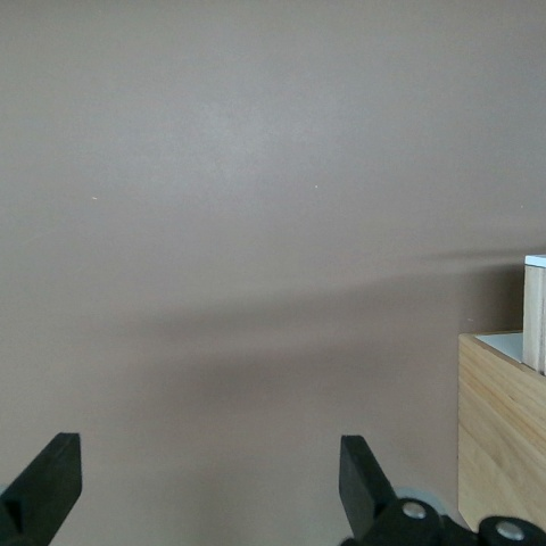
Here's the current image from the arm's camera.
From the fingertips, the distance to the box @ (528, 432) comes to 41.2 cm.
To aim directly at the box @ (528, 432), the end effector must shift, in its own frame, down.
